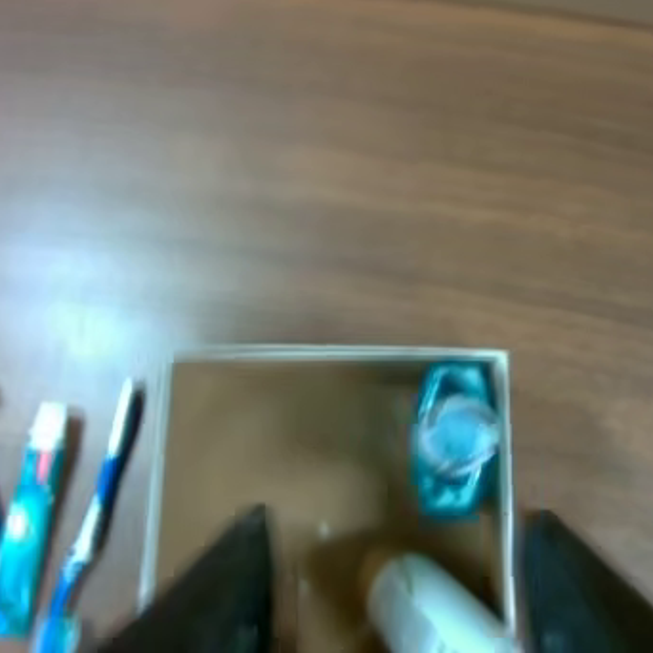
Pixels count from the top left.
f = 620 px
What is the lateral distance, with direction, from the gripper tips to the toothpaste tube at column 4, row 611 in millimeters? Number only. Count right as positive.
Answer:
-264
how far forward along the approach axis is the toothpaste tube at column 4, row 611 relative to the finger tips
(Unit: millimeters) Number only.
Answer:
204
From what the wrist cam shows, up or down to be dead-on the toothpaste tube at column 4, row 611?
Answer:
down
